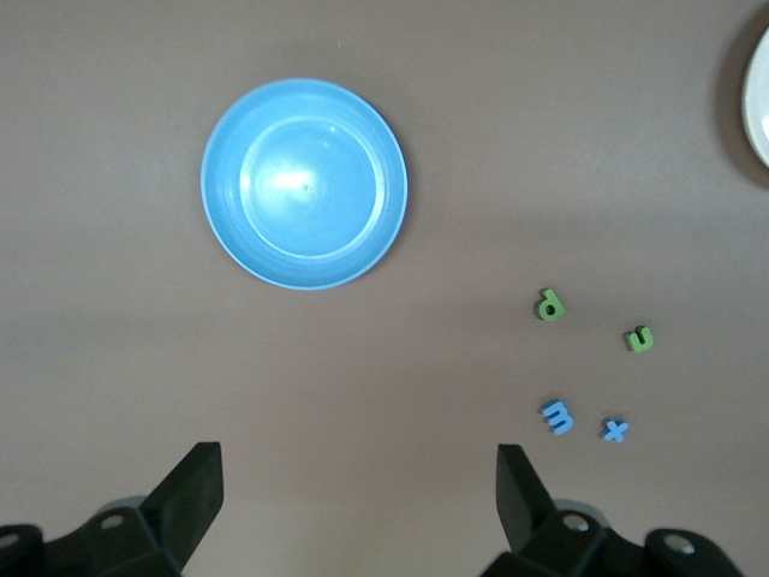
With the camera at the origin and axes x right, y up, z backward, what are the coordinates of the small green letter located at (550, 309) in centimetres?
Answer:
(17.6, -1.7, -50.3)
